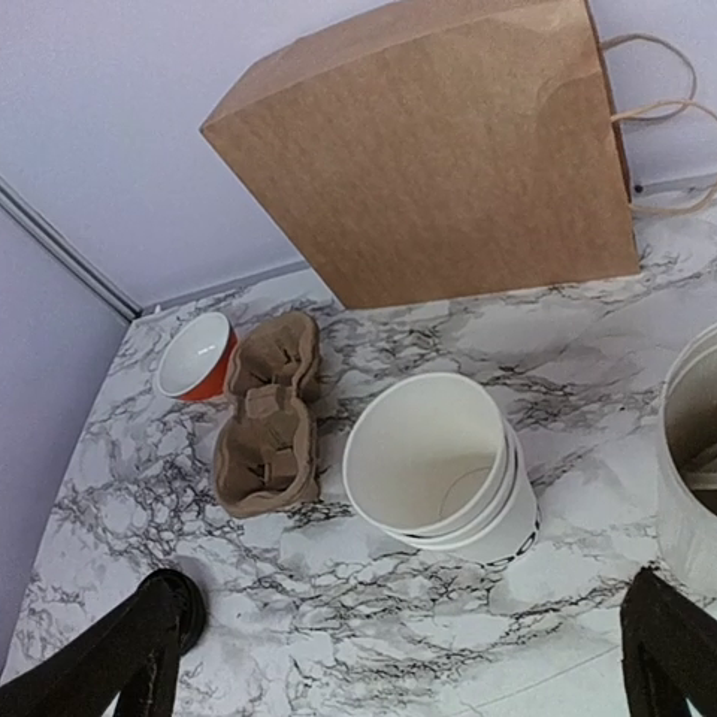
[request] What's the horizontal offset of the brown cup carrier at <266, 448> from the tool tip in this view? Use inches. A rough figure will do.
[reply] The left/right gap between the gripper fingers and the brown cup carrier at <266, 448> measures 5 inches to the left.
[request] How far past the fingertips, in the pointing direction, is the brown cup carrier at <266, 448>? Use inches. A rough figure will do.
[reply] Measured along the approach axis, the fingertips are short of the brown cup carrier at <266, 448> by 13 inches.
